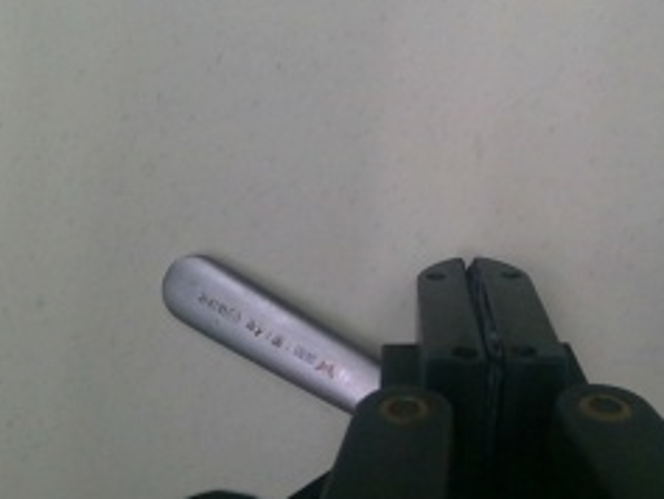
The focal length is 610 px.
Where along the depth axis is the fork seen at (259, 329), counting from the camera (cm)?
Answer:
The fork seen at (259, 329) sits about 11.8 centimeters away.
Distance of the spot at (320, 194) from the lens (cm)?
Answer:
About 11.7 centimeters.
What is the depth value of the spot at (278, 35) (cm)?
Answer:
Maybe 12.1 centimeters.
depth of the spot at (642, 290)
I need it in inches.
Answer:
Roughly 3.9 inches from the viewpoint.
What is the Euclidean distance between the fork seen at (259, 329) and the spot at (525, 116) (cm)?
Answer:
It comes to 6.3 centimeters.
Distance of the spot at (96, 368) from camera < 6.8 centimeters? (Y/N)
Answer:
N
